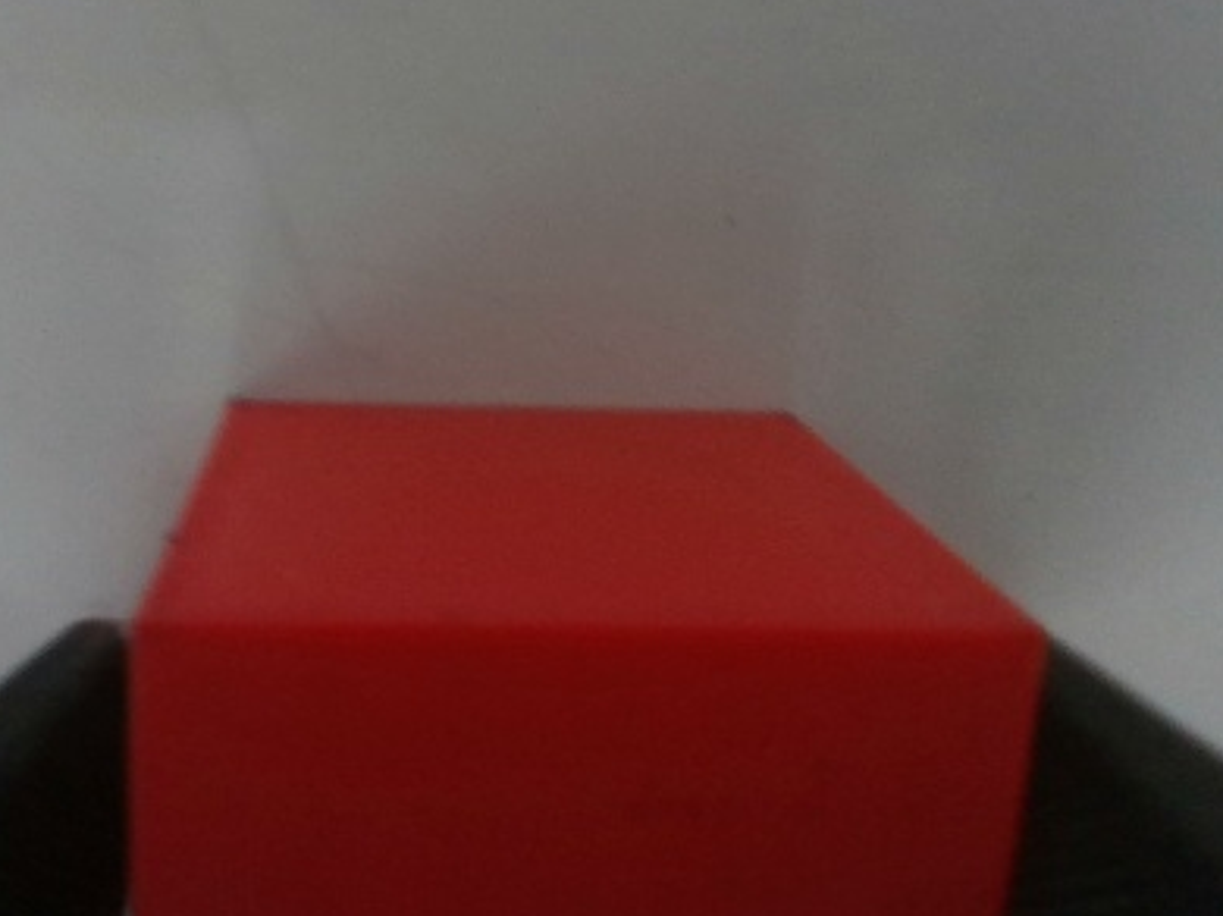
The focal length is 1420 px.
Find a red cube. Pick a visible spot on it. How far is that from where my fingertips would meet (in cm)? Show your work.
Where the fingertips would meet: pixel (540, 745), depth ≈ 11.9 cm
Red cube: pixel (581, 679), depth ≈ 8.8 cm
Ahead = object depth - fingertip depth = 8.8 - 11.9 = -3.1 cm
Right of the fingertips ≈ 0.1 cm
Down from the fingertips ≈ -1.2 cm
Distance = sqrt(ahead^2 + right^2 + down^2) = sqrt((-3.1)^2 + 0.1^2 + (-1.2)^2) = 3.3 cm
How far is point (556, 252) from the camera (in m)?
0.12
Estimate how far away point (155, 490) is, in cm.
12.8
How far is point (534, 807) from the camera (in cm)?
8.9
